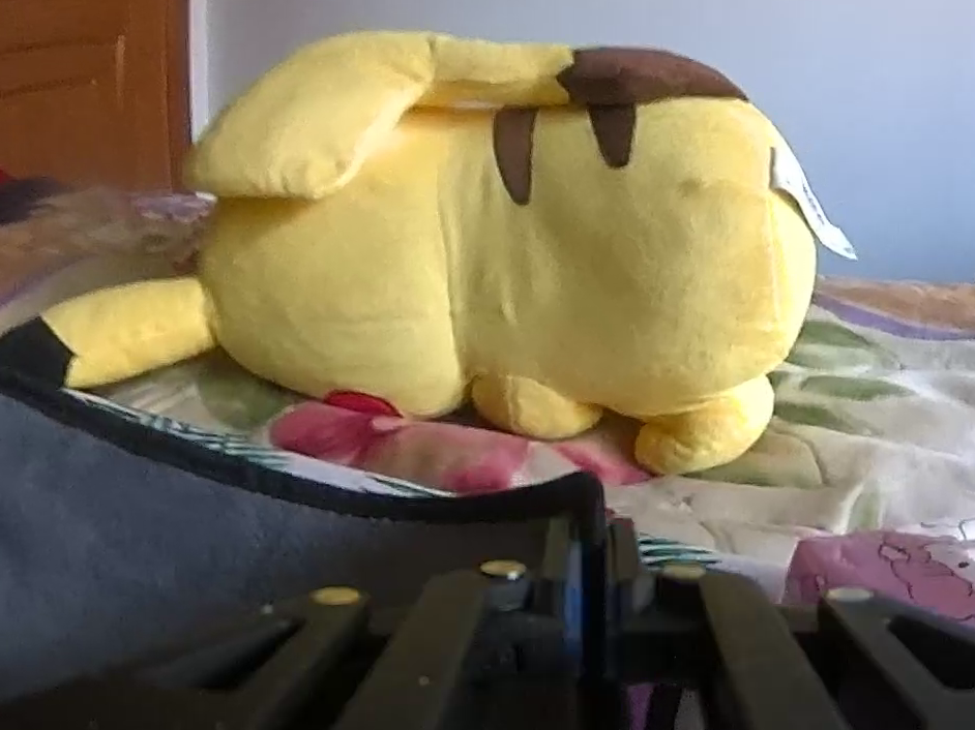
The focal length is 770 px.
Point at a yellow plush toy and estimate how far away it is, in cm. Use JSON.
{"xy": [540, 236], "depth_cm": 39.2}
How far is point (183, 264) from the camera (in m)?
0.635
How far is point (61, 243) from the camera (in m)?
0.599
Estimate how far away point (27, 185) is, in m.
0.704
